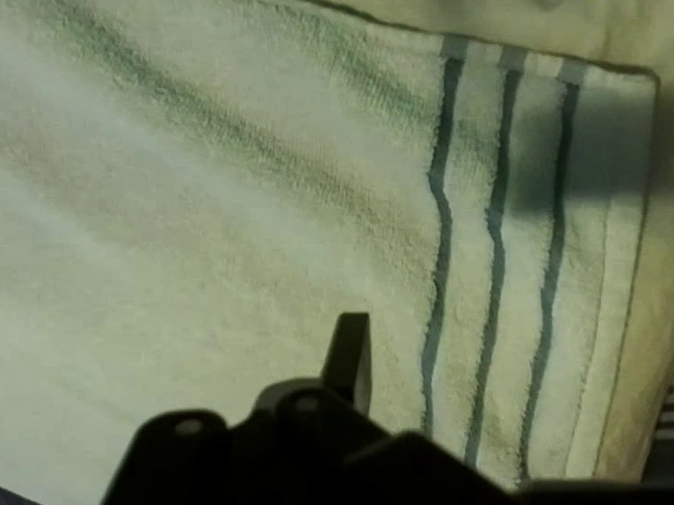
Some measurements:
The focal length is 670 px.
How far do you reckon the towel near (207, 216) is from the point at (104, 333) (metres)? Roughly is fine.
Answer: 0.10m
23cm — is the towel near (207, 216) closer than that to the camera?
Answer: no
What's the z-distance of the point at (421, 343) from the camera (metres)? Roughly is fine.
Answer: 0.29m
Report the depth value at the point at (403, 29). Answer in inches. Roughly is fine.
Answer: 10in
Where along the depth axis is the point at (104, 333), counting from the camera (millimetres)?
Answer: 362mm
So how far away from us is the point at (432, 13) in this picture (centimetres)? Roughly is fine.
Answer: 26cm
